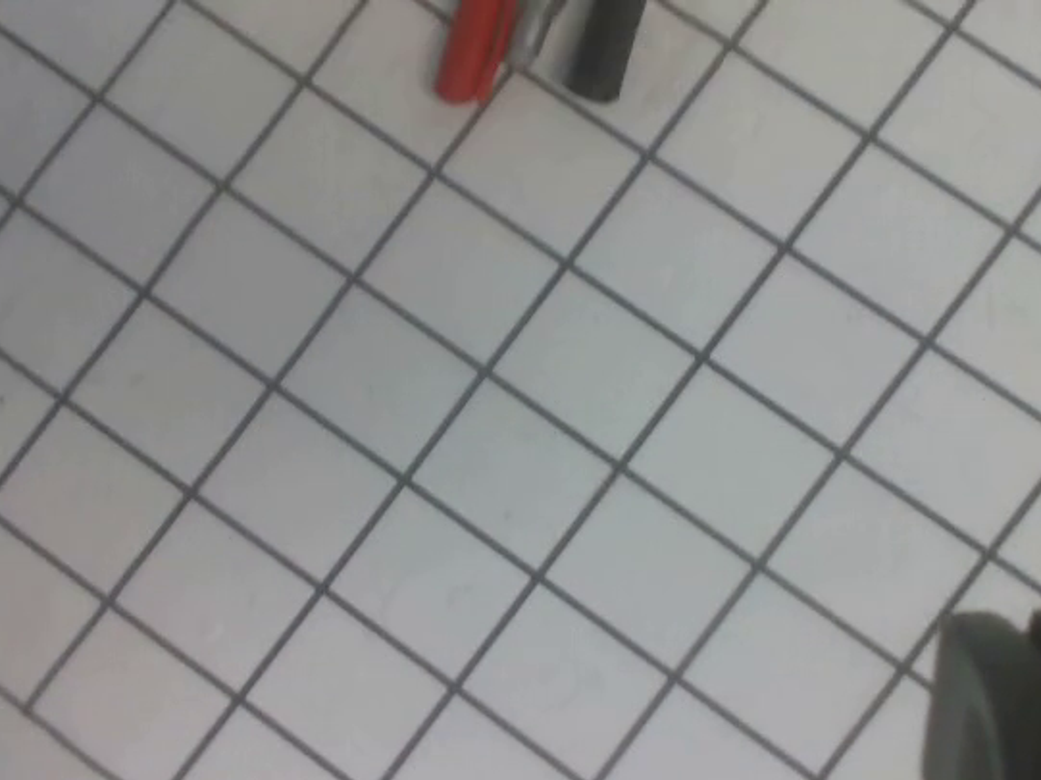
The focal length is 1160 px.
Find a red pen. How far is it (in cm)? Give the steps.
Position in the image: (474, 49)
Edge pixels: (447, 41), (504, 58)
Size in pixels = √((504 − 447)² + (58 − 41)²) = 59 px
True size ≈ 1.8 cm
Depth = focal length × true size / size in pixels = 1160 × 1.8 / 59 = 35.4 cm
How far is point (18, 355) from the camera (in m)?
0.36
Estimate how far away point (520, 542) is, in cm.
34.3
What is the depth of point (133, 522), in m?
0.35
